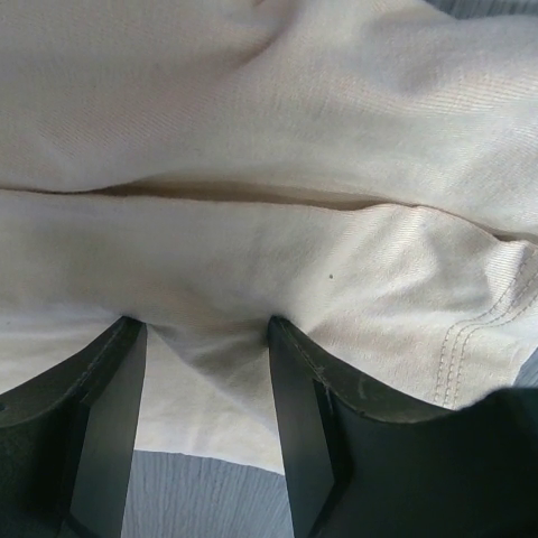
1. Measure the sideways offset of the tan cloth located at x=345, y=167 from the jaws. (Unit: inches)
1.4 in to the right
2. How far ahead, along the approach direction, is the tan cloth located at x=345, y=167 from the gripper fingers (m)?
~0.011 m
